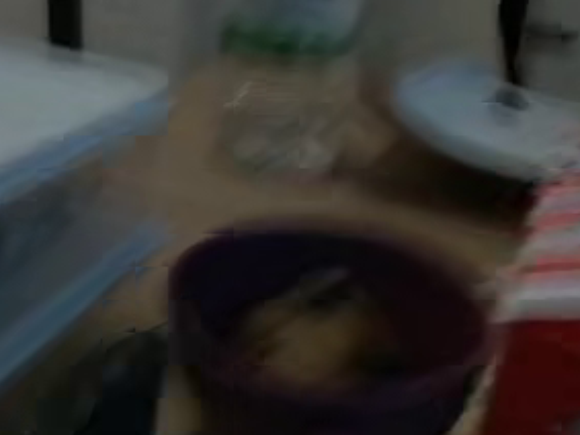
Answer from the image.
What distance is the point at [378, 327] from the camera at (mm)?
Answer:
289 mm
What distance is the point at [357, 370] from the camera at (mm)?
Answer:
271 mm
What distance is the point at [562, 224] from the camera at (mm)?
Answer:
265 mm
